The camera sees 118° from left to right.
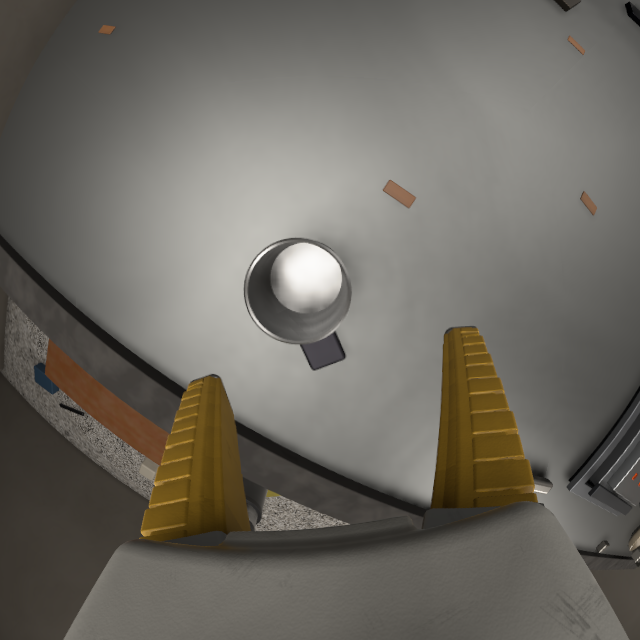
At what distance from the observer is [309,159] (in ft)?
1.016

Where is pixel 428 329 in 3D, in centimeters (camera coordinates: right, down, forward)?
(12.9, 1.1, 35.5)

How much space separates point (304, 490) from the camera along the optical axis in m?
0.398

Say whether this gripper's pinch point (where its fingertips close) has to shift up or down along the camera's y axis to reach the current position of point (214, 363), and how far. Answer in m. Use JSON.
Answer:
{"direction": "down", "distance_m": 0.025}

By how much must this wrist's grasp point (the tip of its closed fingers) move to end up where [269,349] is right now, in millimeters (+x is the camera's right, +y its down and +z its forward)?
(-68, 5, 204)

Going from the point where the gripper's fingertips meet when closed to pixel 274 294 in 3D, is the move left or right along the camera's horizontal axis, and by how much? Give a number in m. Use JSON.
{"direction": "left", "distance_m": 0.058}

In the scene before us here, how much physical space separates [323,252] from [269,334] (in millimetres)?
119

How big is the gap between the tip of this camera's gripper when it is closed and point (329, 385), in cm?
21.9

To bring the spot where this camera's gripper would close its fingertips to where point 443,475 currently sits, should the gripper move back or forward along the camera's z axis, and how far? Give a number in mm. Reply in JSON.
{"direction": "back", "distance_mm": 102}

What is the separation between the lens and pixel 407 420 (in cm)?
38.8

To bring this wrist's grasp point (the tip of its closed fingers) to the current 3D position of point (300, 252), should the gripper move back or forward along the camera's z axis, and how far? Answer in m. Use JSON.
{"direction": "forward", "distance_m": 0.166}

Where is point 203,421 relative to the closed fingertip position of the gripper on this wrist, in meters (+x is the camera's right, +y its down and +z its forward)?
(-0.053, 0.010, -0.053)

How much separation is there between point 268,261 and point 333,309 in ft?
0.264

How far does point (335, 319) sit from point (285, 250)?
0.110m

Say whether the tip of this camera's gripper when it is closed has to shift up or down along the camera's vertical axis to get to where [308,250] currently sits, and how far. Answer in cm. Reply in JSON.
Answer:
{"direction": "up", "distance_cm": 10.6}

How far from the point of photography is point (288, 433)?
0.400m

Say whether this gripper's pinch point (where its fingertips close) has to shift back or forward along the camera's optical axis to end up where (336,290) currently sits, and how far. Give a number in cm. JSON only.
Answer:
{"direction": "forward", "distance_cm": 17.6}

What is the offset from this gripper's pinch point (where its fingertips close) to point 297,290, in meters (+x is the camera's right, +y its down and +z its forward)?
(-0.032, -0.063, 0.177)

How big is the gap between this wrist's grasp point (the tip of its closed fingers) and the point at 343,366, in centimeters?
20.8

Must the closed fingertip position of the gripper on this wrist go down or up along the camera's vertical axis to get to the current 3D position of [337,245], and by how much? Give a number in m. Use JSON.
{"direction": "up", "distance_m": 0.112}
